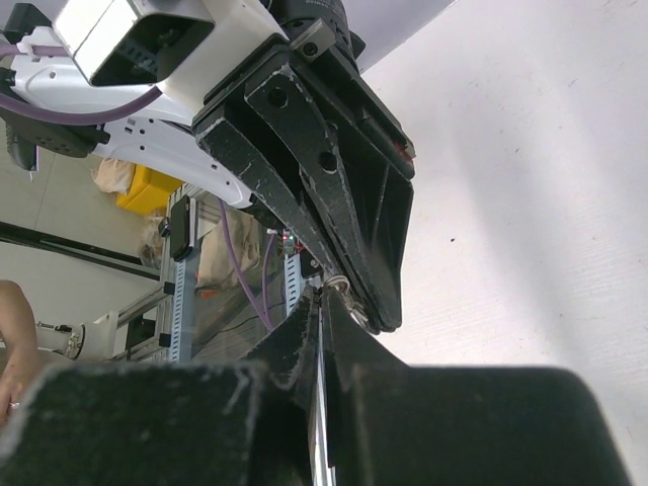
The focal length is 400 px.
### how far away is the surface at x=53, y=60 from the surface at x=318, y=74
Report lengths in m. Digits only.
0.28

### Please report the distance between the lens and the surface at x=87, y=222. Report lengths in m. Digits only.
2.52

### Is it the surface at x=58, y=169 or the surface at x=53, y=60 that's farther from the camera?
surface at x=58, y=169

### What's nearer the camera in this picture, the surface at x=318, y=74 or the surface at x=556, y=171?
surface at x=318, y=74

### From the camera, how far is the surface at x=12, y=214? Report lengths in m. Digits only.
2.23

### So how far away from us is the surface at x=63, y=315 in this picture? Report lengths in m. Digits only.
2.21

